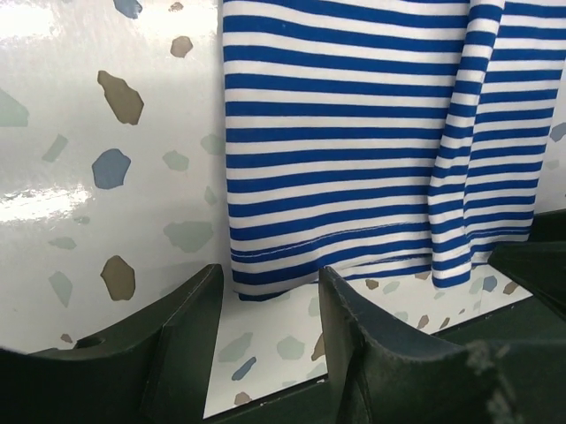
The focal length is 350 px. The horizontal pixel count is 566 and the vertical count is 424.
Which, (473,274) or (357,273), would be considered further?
(473,274)

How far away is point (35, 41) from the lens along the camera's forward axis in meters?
0.108

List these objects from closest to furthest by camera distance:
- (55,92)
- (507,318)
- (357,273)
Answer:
(55,92), (357,273), (507,318)

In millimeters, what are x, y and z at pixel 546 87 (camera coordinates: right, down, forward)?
(140, -70, 186)

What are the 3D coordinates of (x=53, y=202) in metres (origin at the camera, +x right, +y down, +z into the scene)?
(-0.085, -0.004, 0.124)

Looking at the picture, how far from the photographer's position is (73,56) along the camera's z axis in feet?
0.371

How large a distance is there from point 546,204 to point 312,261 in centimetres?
17.9

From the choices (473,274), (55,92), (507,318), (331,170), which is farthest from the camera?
(507,318)

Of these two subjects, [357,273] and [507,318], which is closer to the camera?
[357,273]

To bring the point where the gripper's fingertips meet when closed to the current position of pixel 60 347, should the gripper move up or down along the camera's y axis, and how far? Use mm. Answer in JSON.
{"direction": "down", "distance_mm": 30}

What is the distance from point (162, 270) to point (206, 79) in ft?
0.263

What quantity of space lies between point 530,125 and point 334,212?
0.414 feet

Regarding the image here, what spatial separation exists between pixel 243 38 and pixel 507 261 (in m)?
0.184

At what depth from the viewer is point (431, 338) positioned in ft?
0.244

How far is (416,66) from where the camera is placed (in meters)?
0.159

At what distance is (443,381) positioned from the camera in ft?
0.133

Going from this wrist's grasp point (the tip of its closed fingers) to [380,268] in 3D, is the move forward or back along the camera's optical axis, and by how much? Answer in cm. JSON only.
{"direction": "forward", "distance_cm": 3.5}

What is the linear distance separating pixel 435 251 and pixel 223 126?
12.8cm

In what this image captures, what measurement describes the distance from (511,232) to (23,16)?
0.254 m

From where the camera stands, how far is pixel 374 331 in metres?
0.079

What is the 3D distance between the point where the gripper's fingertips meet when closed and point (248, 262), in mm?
11

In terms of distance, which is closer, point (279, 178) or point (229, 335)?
point (279, 178)

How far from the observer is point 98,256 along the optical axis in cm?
13.5

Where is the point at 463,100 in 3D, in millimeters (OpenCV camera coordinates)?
(81, -53, 158)

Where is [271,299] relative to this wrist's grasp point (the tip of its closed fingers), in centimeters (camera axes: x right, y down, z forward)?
(0.0, 1.8, 2.4)

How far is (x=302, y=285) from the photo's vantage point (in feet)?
0.552

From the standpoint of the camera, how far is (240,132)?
13.6 cm
